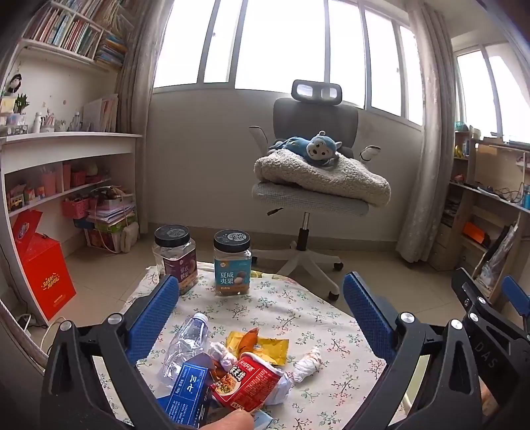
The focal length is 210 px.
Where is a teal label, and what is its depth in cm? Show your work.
Location: (232, 261)
Endpoints: (215, 276), (250, 275)
Size in pixels = sqrt((250 - 215)^2 + (276 - 275)^2) = 35 px
Real size: about 8.8 cm
Depth = focal length * real size / size in pixels = 210 * 8.8 / 35 = 52.8 cm
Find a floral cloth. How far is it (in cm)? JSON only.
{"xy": [298, 308], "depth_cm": 49.3}
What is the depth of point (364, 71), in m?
1.09
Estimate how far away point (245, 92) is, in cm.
114.6
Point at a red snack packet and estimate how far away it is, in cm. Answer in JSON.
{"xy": [247, 380], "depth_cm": 20.2}
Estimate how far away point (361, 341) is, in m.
0.37
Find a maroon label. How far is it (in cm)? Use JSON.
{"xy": [176, 264], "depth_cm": 45.9}
